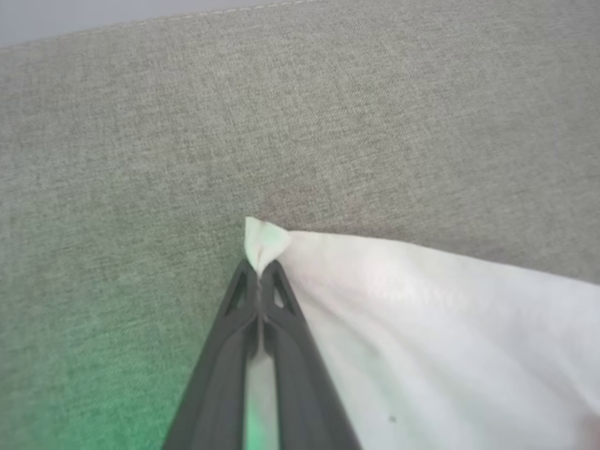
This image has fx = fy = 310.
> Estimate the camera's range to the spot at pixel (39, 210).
9.8 cm
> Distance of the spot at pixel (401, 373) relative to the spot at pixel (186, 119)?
11.6 cm
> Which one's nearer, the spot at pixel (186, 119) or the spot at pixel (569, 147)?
The spot at pixel (186, 119)
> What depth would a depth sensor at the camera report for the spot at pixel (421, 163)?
12.9 cm
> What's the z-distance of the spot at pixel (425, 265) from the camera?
11.2 cm
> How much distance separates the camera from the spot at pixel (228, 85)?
11.9 cm
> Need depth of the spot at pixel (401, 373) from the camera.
10.1 cm
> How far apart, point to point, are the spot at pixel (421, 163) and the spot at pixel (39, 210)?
14.6 cm
